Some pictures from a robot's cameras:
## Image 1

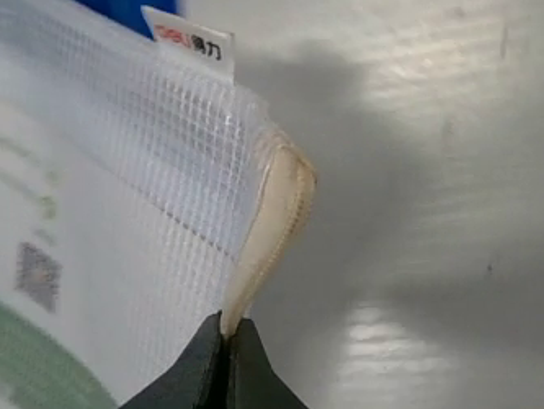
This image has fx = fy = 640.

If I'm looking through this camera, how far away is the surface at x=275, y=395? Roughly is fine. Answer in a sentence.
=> The estimated depth of the surface at x=275, y=395 from the camera is 4 in.
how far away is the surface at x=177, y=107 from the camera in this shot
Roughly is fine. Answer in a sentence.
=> Looking through the camera, the surface at x=177, y=107 is about 7 in away.
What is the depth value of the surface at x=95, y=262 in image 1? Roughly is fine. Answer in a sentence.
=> The camera's distance to the surface at x=95, y=262 in image 1 comes out to 8 in.
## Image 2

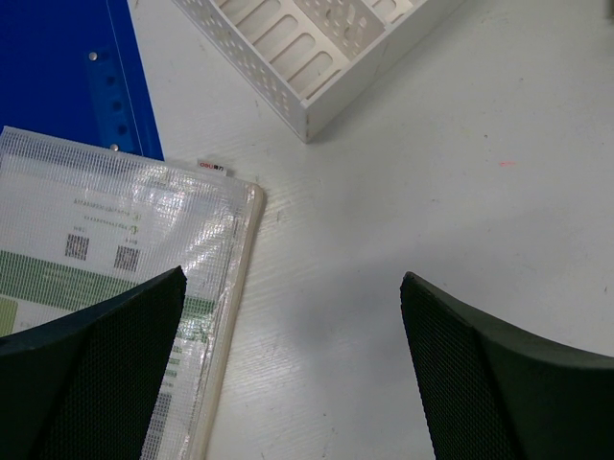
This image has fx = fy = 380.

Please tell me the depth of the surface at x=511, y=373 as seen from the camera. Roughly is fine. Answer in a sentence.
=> Along the camera's viewing axis, the surface at x=511, y=373 is 3 in out.
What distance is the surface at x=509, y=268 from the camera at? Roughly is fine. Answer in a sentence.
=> The camera sees the surface at x=509, y=268 at a depth of 13 in.
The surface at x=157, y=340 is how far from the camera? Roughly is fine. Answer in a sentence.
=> The surface at x=157, y=340 has a depth from the camera of 5 in.
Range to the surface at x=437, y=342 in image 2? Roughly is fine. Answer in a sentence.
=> In camera coordinates, the surface at x=437, y=342 in image 2 has a depth of 4 in.
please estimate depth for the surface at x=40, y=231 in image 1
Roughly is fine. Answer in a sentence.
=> The surface at x=40, y=231 in image 1 has a depth from the camera of 8 in.
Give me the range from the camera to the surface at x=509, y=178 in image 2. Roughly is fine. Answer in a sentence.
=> Along the camera's viewing axis, the surface at x=509, y=178 in image 2 is 14 in out.
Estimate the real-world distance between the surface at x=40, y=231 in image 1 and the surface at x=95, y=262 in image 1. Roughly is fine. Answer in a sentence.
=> The distance of the surface at x=40, y=231 in image 1 from the surface at x=95, y=262 in image 1 is about 1 in.
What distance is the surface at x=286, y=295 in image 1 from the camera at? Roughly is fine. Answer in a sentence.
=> Along the camera's viewing axis, the surface at x=286, y=295 in image 1 is 8 in out.
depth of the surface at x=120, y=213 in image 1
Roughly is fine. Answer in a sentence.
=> Judging by eye, the surface at x=120, y=213 in image 1 is 8 in from the camera.
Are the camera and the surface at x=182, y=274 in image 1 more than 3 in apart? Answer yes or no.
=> Yes.
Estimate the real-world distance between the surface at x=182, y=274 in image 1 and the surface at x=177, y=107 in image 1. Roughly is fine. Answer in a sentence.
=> The direct distance between the surface at x=182, y=274 in image 1 and the surface at x=177, y=107 in image 1 works out to 2 in.
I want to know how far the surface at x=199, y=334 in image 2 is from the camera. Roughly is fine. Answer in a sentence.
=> The surface at x=199, y=334 in image 2 lies at roughly 13 in from the camera.
